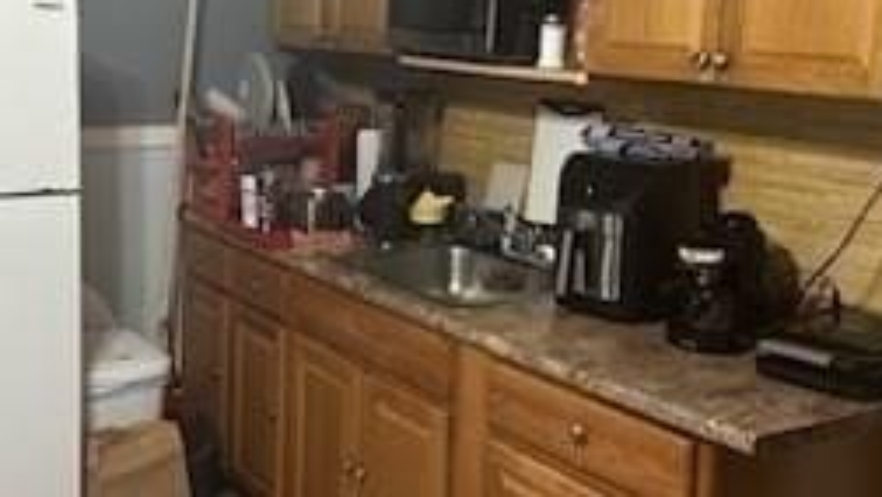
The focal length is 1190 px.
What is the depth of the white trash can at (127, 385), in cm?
310.9
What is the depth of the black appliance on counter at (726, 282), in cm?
229.5
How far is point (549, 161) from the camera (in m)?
3.114
